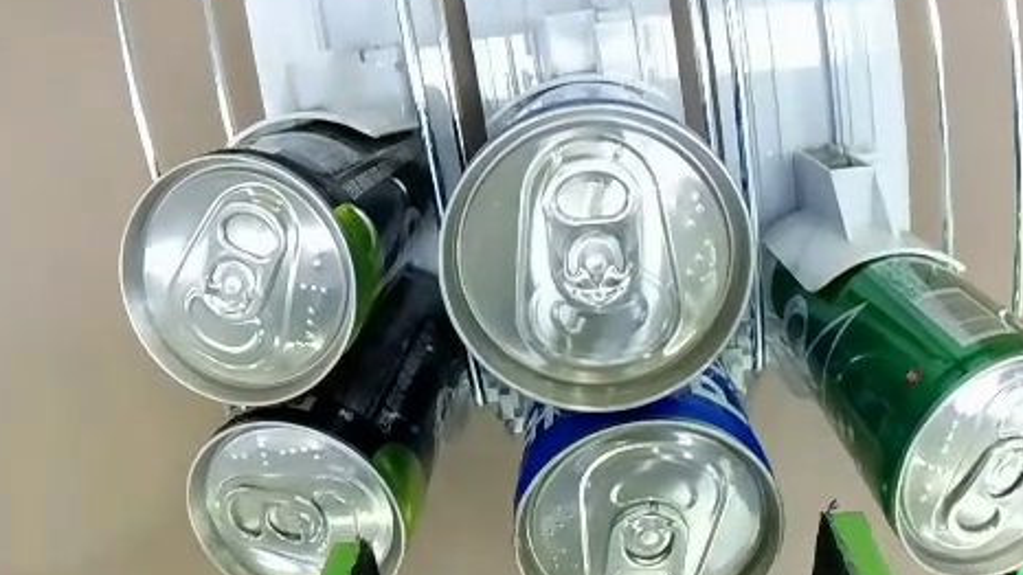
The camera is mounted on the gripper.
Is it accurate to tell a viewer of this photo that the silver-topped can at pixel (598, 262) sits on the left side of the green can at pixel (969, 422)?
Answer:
yes
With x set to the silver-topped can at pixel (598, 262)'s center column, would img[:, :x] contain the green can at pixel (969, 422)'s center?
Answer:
no
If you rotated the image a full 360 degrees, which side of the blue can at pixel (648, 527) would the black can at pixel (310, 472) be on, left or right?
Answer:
left
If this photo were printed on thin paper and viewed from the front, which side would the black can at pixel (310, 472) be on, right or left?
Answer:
left
